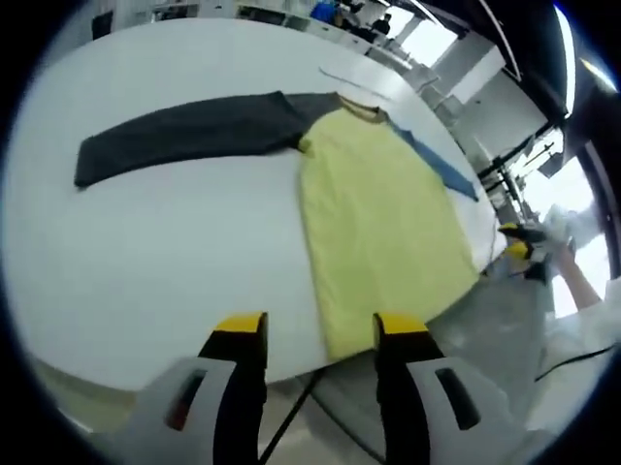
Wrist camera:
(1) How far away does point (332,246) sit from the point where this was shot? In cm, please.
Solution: Approx. 21.4 cm
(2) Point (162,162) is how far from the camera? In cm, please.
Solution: Approx. 16.5 cm
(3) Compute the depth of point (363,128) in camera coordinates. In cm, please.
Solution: Approx. 35.5 cm
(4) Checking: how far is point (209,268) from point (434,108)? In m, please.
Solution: Approx. 4.101 m
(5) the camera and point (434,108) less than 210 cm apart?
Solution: No
